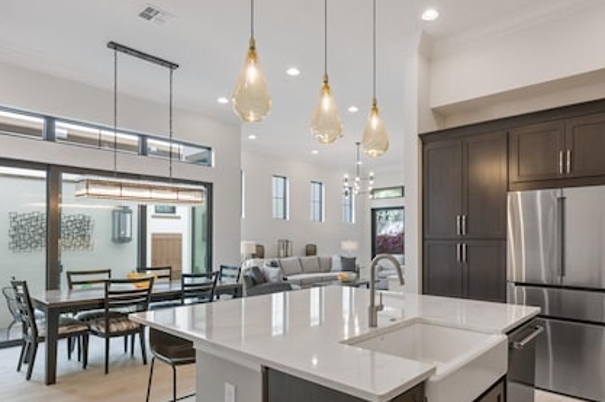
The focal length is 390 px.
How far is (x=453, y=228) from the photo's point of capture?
12.9ft

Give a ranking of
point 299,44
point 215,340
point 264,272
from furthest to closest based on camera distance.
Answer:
point 264,272, point 299,44, point 215,340

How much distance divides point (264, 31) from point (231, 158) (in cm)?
321

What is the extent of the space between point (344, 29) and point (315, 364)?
359 cm

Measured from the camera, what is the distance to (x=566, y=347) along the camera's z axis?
3.08 metres

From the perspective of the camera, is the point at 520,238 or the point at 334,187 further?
the point at 334,187

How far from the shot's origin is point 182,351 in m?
2.50

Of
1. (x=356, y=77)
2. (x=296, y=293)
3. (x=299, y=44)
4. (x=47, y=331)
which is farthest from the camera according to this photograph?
(x=356, y=77)

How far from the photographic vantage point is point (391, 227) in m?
11.4

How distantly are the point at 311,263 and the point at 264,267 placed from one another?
1719 mm

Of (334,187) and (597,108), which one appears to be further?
(334,187)

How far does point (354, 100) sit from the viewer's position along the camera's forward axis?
20.0ft

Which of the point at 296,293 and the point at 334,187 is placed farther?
the point at 334,187

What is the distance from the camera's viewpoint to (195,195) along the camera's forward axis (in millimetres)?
4936

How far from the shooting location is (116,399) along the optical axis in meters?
3.24

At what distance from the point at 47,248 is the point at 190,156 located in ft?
8.20

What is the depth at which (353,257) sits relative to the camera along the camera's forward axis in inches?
395

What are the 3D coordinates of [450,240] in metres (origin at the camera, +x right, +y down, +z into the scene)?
(1.53, 0.41, 3.95)

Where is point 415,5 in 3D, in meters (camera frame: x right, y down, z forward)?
(1.03, -1.73, 3.66)

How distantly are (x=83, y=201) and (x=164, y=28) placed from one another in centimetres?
266

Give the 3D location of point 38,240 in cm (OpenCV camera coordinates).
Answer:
(-328, 52, 516)

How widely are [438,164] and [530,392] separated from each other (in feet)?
7.96

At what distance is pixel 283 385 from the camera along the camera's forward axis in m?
1.44
